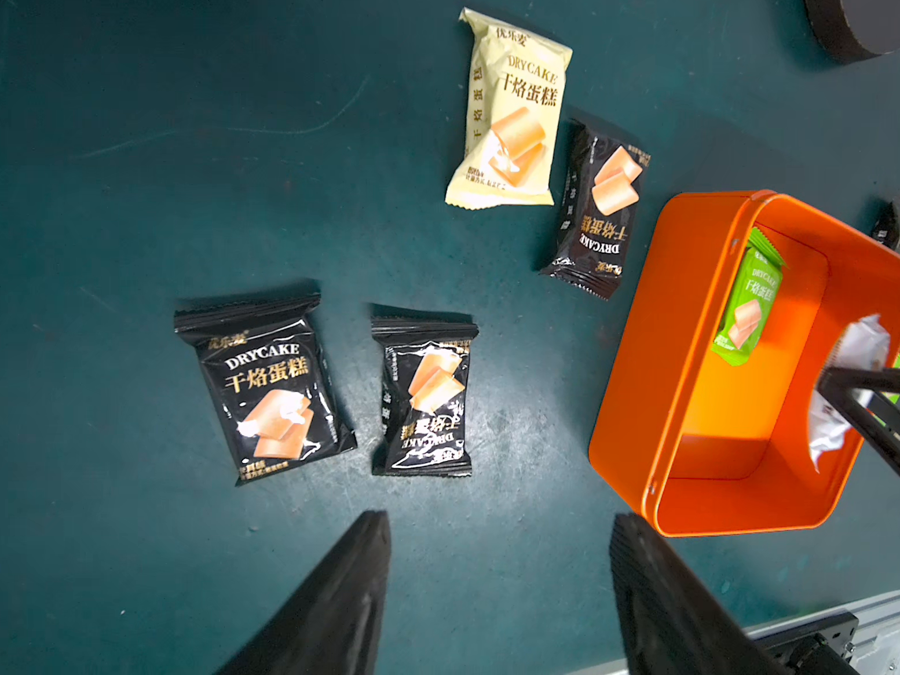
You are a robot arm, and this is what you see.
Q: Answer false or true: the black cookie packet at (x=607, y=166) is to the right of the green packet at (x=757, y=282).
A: false
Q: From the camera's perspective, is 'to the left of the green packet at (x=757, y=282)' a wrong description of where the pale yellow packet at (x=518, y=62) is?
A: no
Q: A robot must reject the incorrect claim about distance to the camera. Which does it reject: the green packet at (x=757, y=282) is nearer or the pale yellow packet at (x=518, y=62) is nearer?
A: the green packet is nearer
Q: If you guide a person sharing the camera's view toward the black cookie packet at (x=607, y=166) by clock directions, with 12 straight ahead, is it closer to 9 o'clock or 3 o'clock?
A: 3 o'clock
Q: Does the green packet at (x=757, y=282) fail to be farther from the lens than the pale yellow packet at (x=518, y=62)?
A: no
